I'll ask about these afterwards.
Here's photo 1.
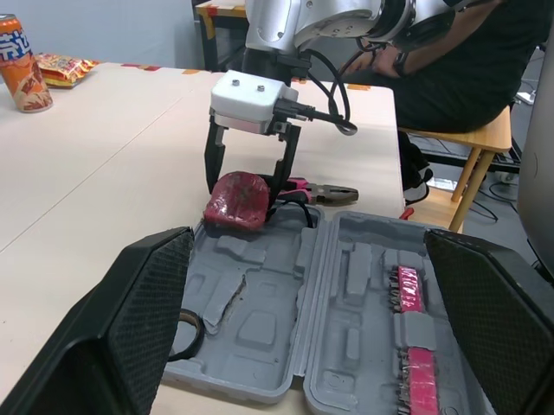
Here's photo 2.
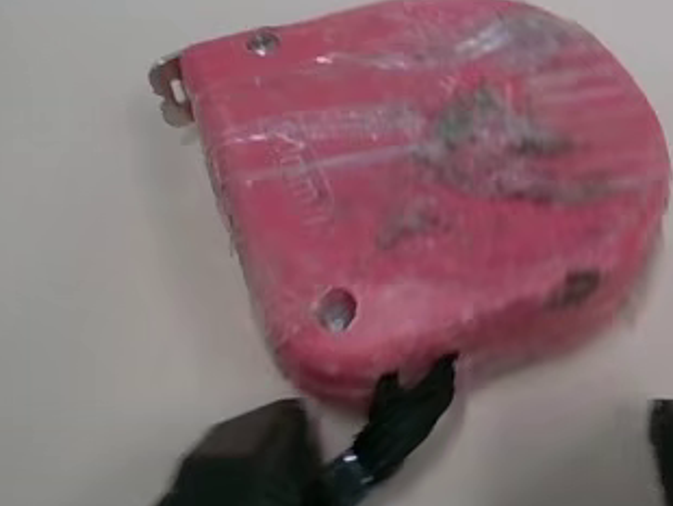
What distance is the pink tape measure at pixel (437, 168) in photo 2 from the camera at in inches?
About 4.3 in.
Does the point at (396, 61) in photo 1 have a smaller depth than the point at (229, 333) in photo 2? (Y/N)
N.
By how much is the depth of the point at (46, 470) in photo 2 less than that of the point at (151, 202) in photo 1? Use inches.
11.4 in.
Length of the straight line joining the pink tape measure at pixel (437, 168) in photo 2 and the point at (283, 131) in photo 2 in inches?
About 0.8 in.
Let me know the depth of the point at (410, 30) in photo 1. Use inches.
About 13.1 in.
